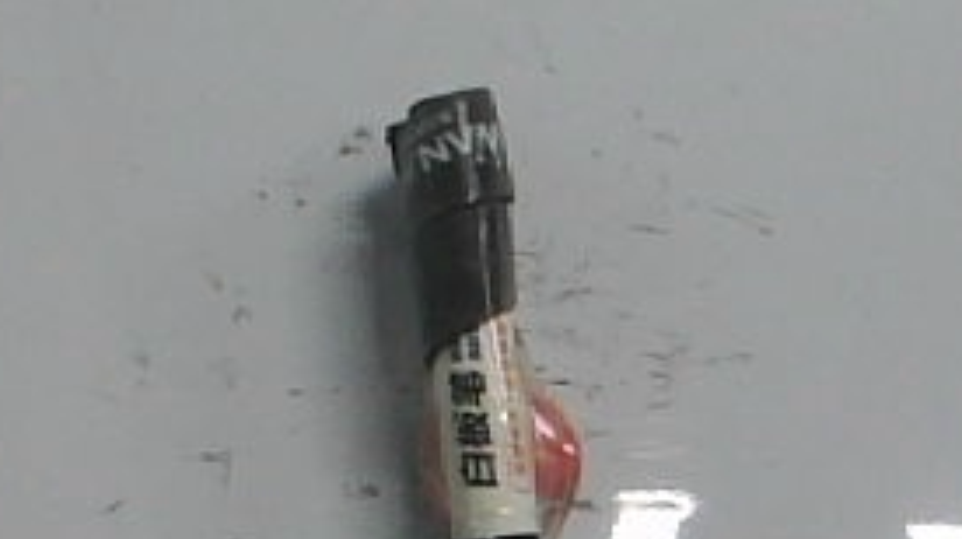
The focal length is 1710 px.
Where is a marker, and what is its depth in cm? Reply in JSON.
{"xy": [446, 148], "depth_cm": 29.5}
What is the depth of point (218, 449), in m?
0.32
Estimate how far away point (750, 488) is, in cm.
32.0
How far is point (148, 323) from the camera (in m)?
0.32
